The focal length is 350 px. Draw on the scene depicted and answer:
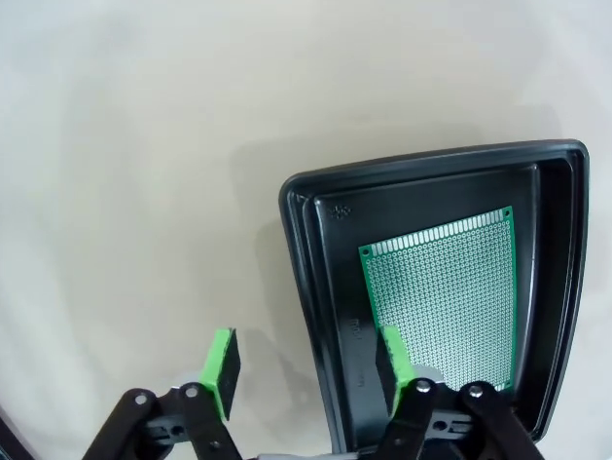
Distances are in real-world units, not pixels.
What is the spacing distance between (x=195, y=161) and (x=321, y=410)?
0.151m

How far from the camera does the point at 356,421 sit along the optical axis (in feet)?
0.597

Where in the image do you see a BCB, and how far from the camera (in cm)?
[453, 288], 16.2 cm

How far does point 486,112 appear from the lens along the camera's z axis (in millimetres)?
142

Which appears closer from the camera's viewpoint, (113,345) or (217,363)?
(217,363)

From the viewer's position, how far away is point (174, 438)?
91 mm

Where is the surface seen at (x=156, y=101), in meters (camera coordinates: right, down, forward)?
(-0.067, -0.057, 0.139)

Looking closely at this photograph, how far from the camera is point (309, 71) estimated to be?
0.137 meters

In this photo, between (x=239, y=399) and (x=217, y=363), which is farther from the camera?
(x=239, y=399)

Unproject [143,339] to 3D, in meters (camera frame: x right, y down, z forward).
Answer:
(-0.088, 0.059, 0.170)

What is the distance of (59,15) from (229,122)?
0.117 meters

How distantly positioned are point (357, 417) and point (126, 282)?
0.147 meters

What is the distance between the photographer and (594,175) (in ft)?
0.490

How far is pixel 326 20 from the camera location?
131 millimetres

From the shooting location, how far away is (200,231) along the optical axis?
0.508ft

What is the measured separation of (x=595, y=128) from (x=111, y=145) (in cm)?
25.5

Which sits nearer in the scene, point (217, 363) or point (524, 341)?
point (217, 363)

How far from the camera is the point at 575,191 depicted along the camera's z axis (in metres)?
0.127
